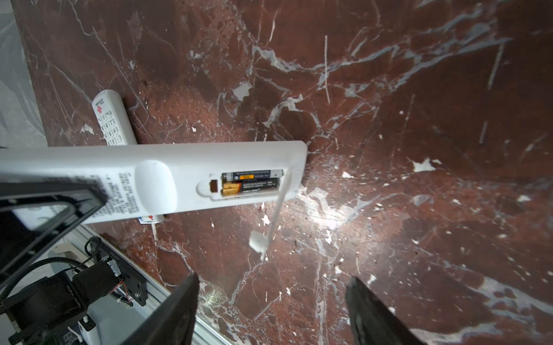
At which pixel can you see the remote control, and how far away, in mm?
(192, 161), 123 mm

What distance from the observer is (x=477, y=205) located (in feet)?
0.409

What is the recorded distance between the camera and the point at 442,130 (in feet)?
0.407

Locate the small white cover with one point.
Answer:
(274,217)

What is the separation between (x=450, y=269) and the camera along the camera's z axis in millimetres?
140

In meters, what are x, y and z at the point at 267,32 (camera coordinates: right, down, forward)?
(-0.002, -0.109, 0.161)

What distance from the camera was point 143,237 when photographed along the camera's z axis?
13.77 inches

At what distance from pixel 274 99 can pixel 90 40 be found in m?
0.306

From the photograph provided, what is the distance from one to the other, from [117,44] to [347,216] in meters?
0.339

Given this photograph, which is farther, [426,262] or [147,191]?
[426,262]

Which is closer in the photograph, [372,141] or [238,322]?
[372,141]

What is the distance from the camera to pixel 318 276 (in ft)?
0.640

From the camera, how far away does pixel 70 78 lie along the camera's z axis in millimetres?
333

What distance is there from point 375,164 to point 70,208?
195 millimetres

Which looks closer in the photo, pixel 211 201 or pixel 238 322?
pixel 211 201

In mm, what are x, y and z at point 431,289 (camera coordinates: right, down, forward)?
(125, 83, 150)

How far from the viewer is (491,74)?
0.109m

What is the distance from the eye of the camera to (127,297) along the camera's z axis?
0.445 m

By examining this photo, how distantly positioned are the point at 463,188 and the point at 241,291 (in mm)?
250
